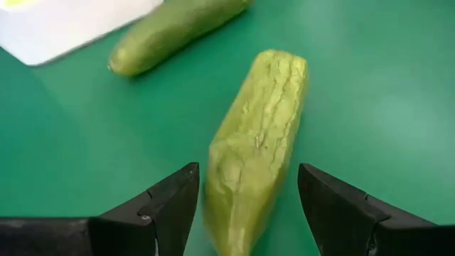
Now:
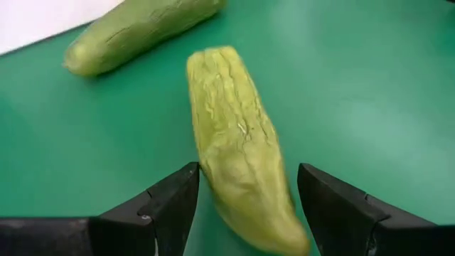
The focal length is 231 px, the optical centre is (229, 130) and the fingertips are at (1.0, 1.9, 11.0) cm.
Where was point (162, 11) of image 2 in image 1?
[195, 12]
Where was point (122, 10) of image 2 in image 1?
[160, 12]
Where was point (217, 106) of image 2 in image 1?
[253, 110]
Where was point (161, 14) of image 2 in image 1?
[193, 15]
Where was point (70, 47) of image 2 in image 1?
[114, 50]
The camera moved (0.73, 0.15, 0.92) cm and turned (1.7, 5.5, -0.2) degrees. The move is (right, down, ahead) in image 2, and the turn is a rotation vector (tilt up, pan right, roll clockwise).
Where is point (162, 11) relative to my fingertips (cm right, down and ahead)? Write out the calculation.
Same point in image 1: (195, 12)
Lens distortion: small
Without the rotation = (195, 12) rotated by (-1.7, -5.5, 0.2) degrees = (173, 18)
Shift in x = 173 - 162 = 11 px
Pixels from centre = 173 - 229 = -56 px
Depth = (focal length * move right - pixels from centre * move ahead) / shift = (231 * 0.73 - (-56) * 0.92) / 11 = (168.63 - (-51.52)) / 11 = 220.15 / 11 = 20.0 cm
Right of the camera = (x - centre x) * depth / focal length = (162 - 229) * 20.0 / 231 = -5.8 cm
Down from the camera = (y - centre y) * depth / focal length = (11 - 130) * 20.0 / 231 = -10.3 cm
Offset = (right, down, depth) - fingertips = (-5.8, -10.3, 20.0) - (1.0, 1.9, 11.0) = (-6.8, -12.2, 9.0) cm
Would closing now pinch that exact spot? no
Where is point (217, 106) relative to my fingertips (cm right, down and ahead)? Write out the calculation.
Same point in image 1: (253, 110)
Lens distortion: small
Without the rotation = (253, 110) rotated by (-1.7, -5.5, 0.2) degrees = (231, 117)
Shift in x = 231 - 217 = 14 px
Pixels from centre = 231 - 229 = 2 px
Depth = (focal length * move right - pixels from centre * move ahead) / shift = (231 * 0.73 - 2 * 0.92) / 14 = (168.63 - 1.84) / 14 = 166.79 / 14 = 11.9 cm
Right of the camera = (x - centre x) * depth / focal length = (217 - 229) * 11.9 / 231 = -0.6 cm
Down from the camera = (y - centre y) * depth / focal length = (106 - 130) * 11.9 / 231 = -1.2 cm
Offset = (right, down, depth) - fingertips = (-0.6, -1.2, 11.9) - (1.0, 1.9, 11.0) = (-1.6, -3.1, 0.9) cm
Would closing now pinch that exact spot? no
